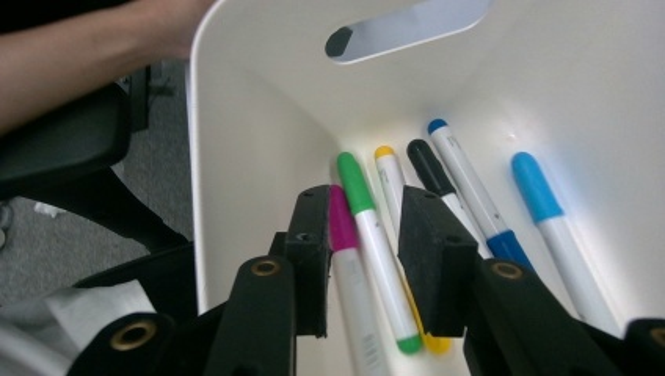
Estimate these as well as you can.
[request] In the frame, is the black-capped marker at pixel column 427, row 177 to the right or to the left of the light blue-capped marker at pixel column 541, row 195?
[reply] Left.
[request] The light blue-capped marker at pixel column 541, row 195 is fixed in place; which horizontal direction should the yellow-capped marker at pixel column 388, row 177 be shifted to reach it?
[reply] Right.
